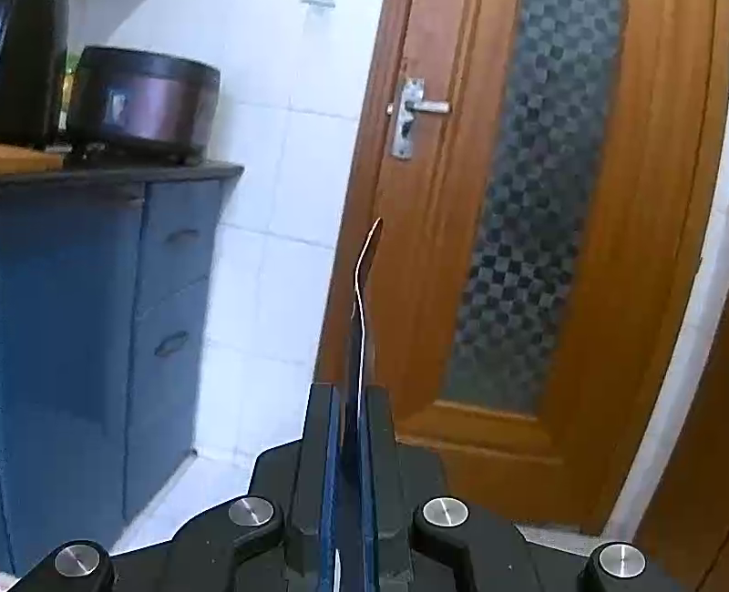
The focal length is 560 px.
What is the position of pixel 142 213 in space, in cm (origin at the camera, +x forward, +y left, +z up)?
(90.3, 37.9, 13.7)

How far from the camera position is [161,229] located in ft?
3.270

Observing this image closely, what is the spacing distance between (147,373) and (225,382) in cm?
36.6

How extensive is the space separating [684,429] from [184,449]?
4.125ft

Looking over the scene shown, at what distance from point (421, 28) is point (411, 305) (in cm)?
63.1

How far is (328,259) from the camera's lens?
1314 millimetres

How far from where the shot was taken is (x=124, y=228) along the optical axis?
0.852 metres

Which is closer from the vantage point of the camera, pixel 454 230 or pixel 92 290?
pixel 92 290

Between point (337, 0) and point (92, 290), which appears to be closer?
point (92, 290)

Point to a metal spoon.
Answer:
(362,323)

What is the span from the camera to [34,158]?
0.562 m

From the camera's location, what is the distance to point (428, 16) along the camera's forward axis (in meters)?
1.139

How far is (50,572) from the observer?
6.3 centimetres

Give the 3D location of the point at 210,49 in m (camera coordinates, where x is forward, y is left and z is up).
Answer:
(1.224, 0.372, 0.588)

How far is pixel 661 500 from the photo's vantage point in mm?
1177

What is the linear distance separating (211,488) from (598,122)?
1.293 meters

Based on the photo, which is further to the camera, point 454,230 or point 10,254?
point 454,230

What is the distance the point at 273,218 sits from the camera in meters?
1.304
